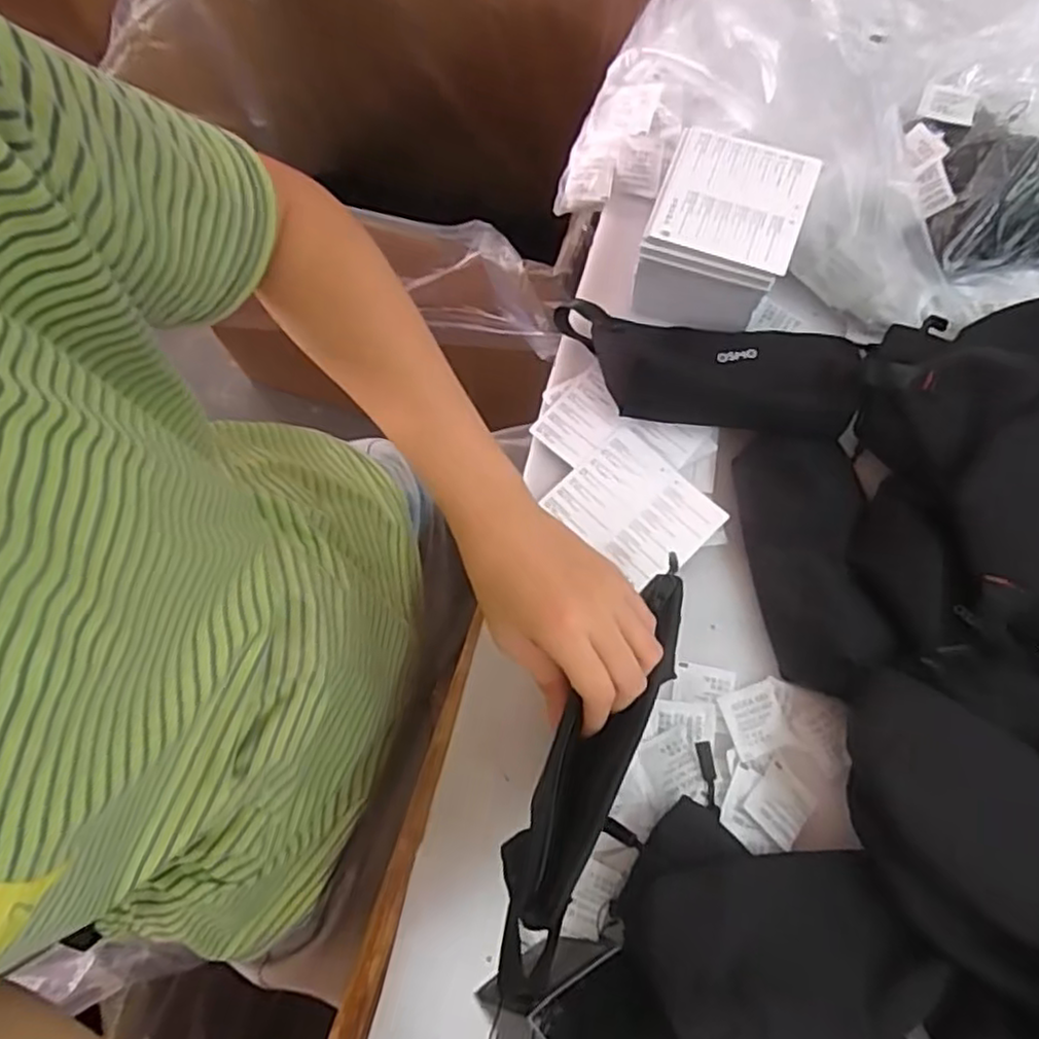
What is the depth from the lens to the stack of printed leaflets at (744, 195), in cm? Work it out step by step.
Edge pixels: (663, 180), (802, 226)
Physical span across the view ~ 10.0 cm
Span in pixels = sqrt((802 - 663)**2 + (226 - 180)**2) = 146 px
Focal length ~ 710 px
Depth = focal length * physical span / span in pixels = 710 * 10.0 / 146 = 48.6 cm
